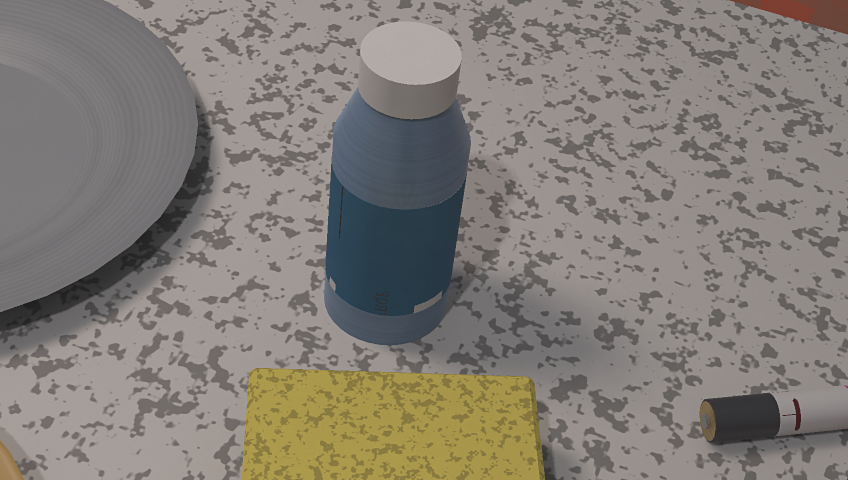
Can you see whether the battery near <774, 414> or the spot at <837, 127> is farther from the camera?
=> The spot at <837, 127> is the farther one.
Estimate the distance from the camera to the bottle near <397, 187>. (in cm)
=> It's roughly 42.6cm from the lens.
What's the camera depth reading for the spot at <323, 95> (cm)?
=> It's about 56.6cm away.
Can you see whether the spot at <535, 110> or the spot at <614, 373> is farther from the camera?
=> The more distant is the spot at <535, 110>.
